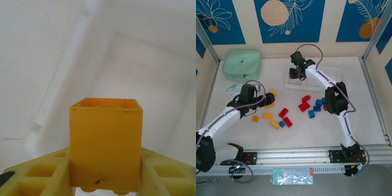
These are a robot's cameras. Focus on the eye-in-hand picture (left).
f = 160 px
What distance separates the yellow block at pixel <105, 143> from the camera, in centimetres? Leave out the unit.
7.4

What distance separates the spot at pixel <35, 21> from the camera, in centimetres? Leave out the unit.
20.7

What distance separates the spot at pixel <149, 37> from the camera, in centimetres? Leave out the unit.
15.8

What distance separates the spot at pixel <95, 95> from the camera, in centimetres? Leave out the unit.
18.2

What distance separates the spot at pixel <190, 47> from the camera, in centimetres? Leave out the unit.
14.3

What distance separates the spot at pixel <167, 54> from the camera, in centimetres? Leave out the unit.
17.0

